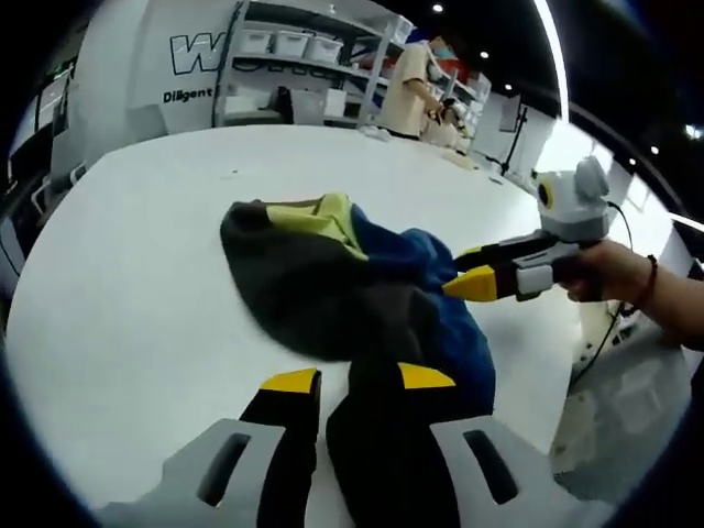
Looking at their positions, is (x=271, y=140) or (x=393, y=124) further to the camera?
(x=393, y=124)

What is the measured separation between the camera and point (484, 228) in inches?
17.06

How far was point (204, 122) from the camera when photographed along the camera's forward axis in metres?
1.65

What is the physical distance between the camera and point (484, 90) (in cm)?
322.0

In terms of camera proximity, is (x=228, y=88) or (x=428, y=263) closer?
(x=428, y=263)

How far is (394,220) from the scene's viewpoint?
34.4 centimetres

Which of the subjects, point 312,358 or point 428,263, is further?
point 428,263

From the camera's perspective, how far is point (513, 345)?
202 mm

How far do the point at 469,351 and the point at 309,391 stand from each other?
0.11m

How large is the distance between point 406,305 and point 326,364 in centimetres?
6.9

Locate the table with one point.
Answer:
(132, 275)

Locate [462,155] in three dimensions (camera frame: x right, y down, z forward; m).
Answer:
(0.845, -0.872, 1.599)

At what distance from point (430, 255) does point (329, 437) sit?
167 mm

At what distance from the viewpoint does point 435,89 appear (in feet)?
8.47

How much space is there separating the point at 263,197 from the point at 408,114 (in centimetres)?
129.4

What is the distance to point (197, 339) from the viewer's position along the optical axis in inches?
5.34

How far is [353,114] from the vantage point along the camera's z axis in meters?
2.37

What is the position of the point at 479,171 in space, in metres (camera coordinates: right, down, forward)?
(0.727, -0.557, 1.183)
